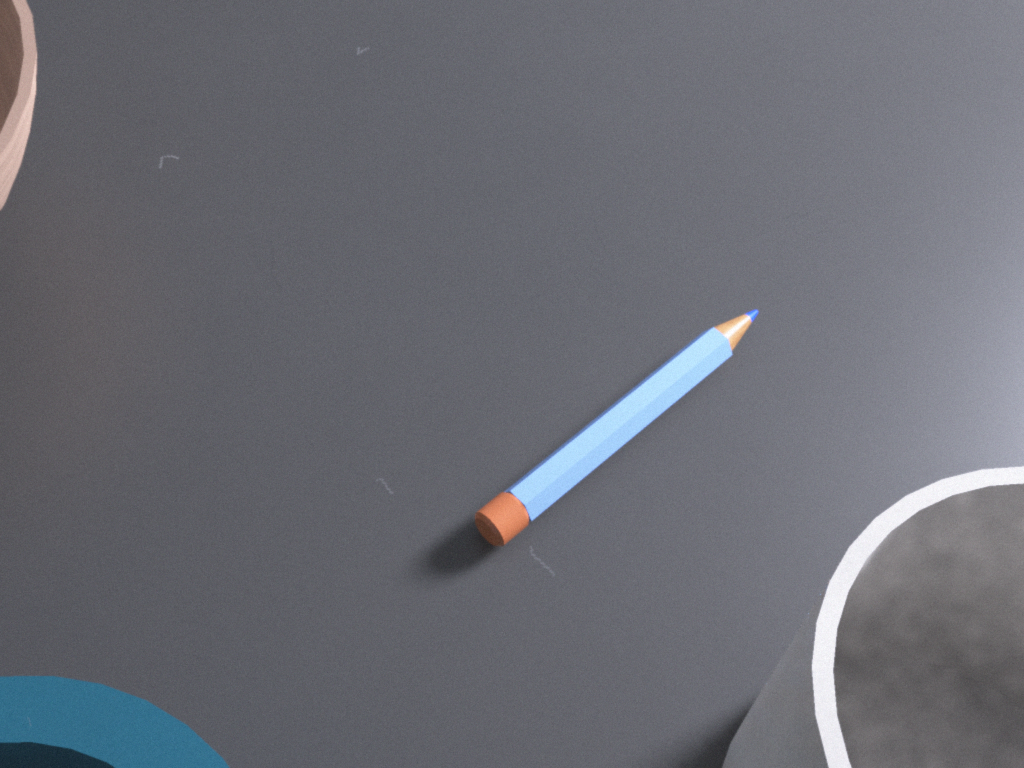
(1) Estimate the depth separation of the spot at (211, 140) relative to the pencil at (607, 432).
Solution: 6.6 centimeters
(2) Estimate the depth separation of the spot at (580, 47) relative to the spot at (751, 719).
Solution: 15.3 centimeters
(3) distance from camera to the spot at (919, 757)?
Solution: 23.0 centimeters
(4) how about the spot at (679, 676), is it farther than 20 centimeters from the camera
Solution: Yes
